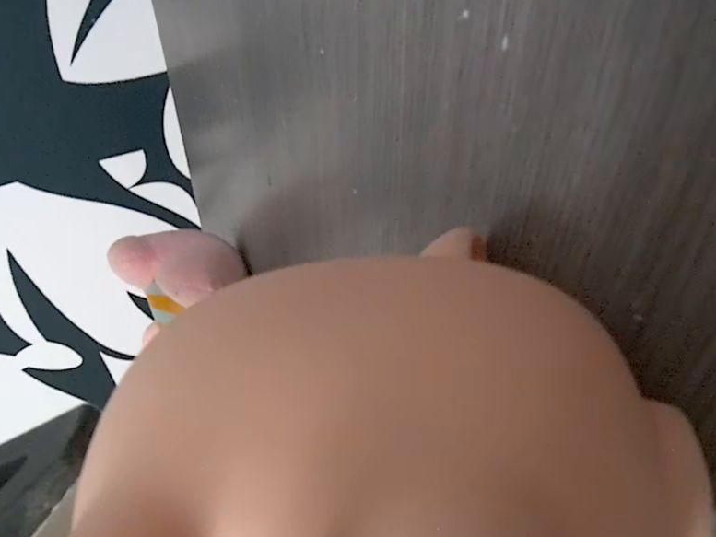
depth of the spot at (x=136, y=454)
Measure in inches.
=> 3.7 inches.
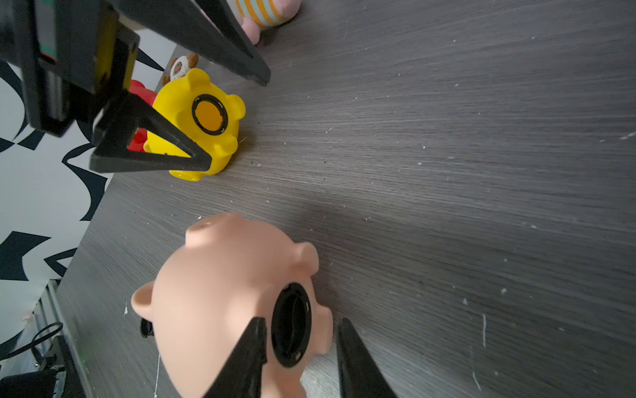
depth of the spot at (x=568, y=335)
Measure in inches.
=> 4.6 inches.
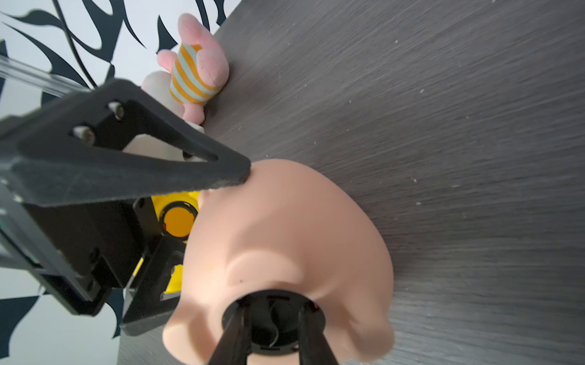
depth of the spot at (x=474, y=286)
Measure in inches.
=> 5.0 inches.
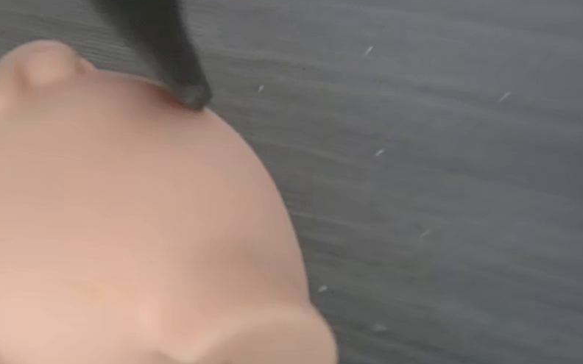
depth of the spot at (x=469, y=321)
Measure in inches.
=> 7.8 inches.
